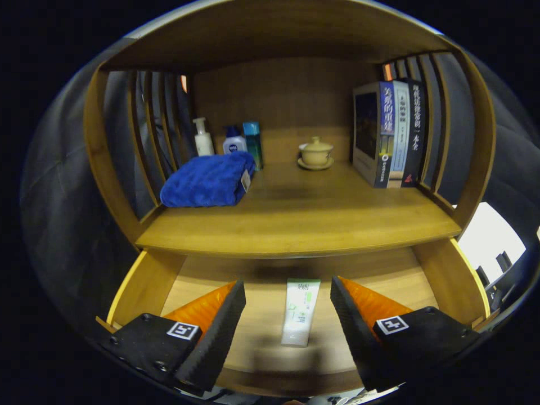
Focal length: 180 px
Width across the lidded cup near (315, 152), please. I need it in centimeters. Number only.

8.1

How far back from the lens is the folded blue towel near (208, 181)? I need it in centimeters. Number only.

31.5

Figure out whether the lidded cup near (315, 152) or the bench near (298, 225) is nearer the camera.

bench

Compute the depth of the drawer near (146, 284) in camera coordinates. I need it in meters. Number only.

0.231

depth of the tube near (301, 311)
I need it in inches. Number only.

9.8

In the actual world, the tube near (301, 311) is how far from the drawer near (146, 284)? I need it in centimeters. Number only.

27.7

